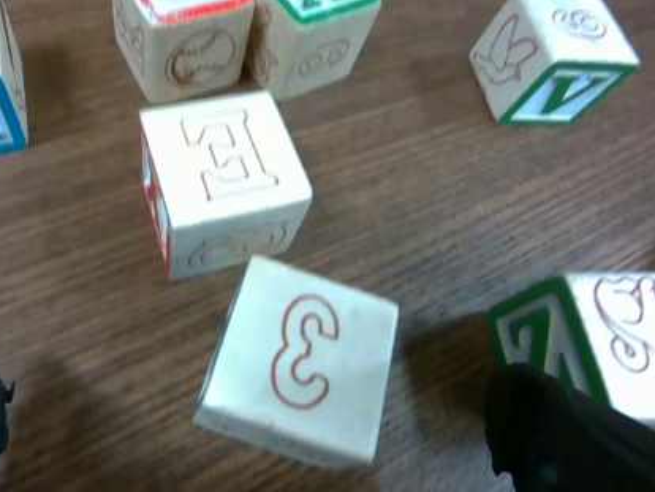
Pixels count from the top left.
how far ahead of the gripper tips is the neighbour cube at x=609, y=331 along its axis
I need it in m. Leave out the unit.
0.012
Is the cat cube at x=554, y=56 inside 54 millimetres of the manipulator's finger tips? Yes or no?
no
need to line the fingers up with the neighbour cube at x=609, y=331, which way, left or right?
right
